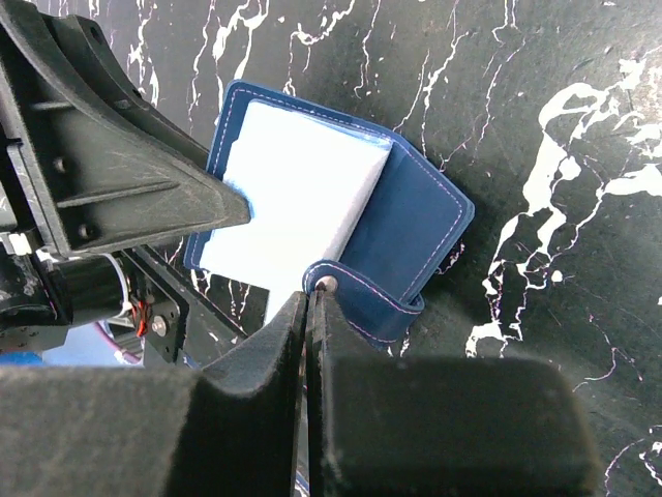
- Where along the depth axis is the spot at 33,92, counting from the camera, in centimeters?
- 15.8 cm.
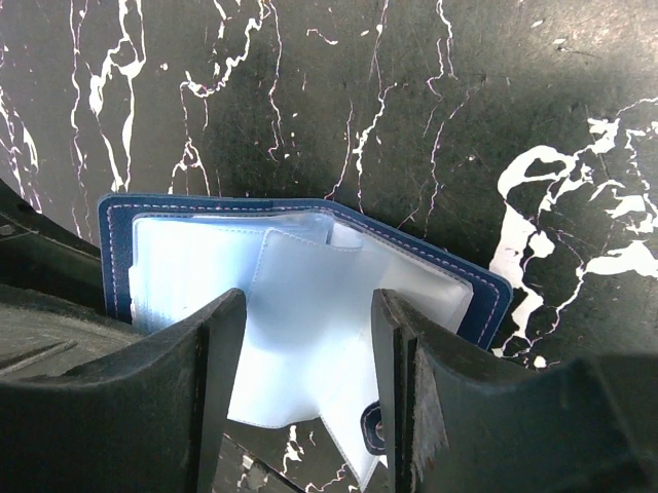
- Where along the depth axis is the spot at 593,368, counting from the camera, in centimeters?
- 3.5 cm.
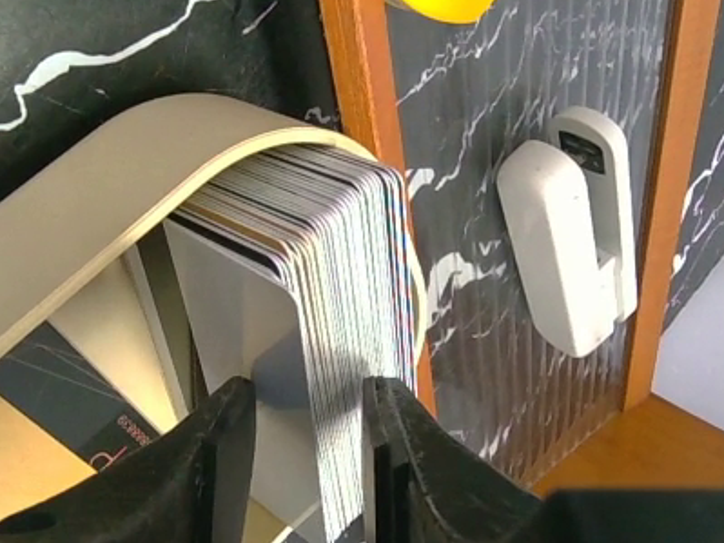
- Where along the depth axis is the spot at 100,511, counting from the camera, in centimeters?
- 7.4 cm.
